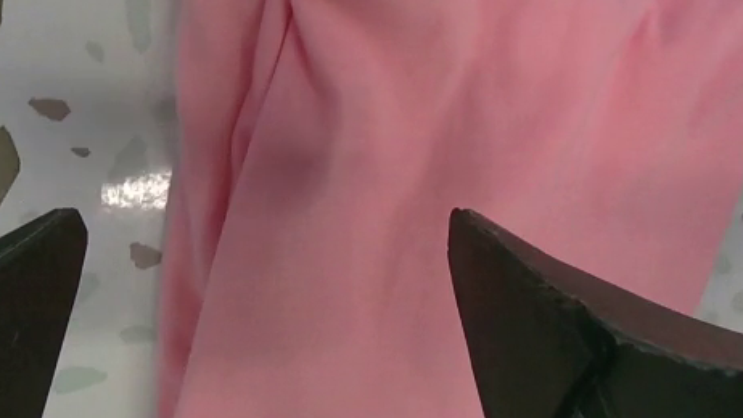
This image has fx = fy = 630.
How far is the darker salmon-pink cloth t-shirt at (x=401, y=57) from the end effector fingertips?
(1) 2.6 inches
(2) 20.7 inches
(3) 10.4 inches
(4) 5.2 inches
(1) 2.6 inches
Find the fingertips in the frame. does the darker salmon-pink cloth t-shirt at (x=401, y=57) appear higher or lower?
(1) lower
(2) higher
(2) higher
